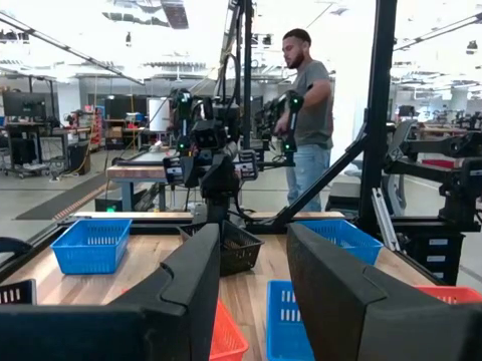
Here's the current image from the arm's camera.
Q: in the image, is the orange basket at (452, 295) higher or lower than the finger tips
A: lower
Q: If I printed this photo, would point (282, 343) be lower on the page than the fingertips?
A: yes
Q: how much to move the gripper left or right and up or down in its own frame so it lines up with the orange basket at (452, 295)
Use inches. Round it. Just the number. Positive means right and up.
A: [10, -8]
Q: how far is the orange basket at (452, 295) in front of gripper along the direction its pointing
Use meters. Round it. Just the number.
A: 0.23
